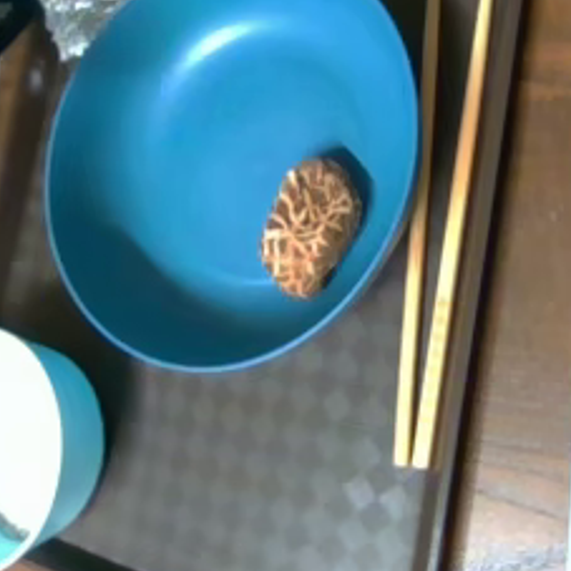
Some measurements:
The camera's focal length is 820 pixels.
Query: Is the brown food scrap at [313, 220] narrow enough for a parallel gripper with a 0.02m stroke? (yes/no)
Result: no
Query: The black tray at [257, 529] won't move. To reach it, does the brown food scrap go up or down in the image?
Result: down
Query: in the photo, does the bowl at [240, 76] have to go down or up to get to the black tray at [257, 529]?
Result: down
